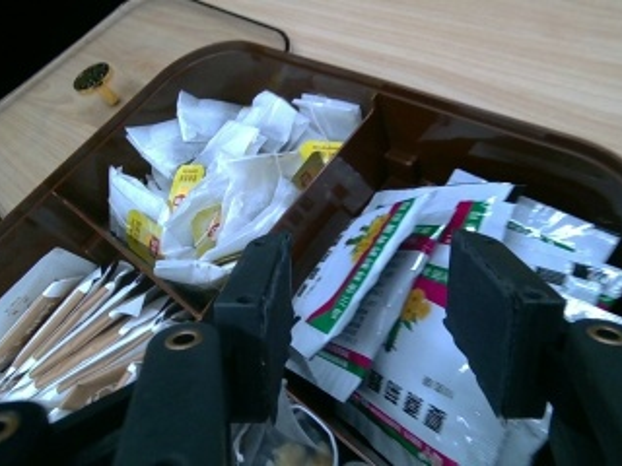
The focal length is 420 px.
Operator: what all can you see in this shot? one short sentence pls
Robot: A brown divided tray holding tea bags, paper stick packets and foil sachets, with black gripper fingers in front and a gold knob on a wood-look surface.
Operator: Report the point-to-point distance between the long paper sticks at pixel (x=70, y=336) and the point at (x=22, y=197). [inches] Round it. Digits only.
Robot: 8
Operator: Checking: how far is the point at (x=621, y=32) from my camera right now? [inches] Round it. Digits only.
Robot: 9
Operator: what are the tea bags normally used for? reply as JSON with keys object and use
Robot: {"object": "tea bags", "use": "steeping in hot water to make tea"}
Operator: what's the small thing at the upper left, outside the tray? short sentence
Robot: It's a small gold-coloured knob with a dark, speckled top.
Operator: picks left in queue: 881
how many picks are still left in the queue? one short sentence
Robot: There are 881 picks left in the queue.
